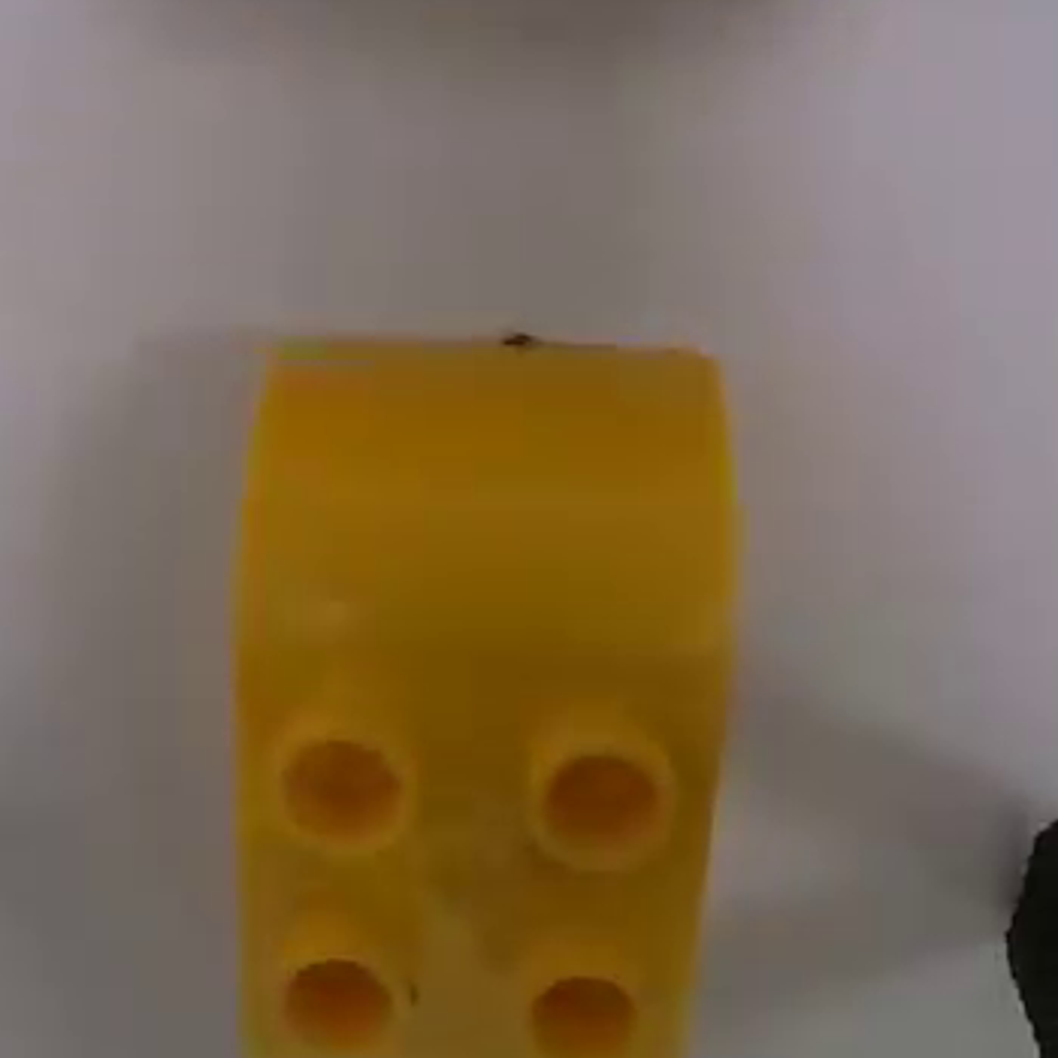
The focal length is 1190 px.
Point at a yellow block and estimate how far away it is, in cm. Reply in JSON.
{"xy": [488, 733], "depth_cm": 7.5}
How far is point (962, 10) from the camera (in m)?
0.082
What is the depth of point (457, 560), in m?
0.073
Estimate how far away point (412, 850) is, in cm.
7.8
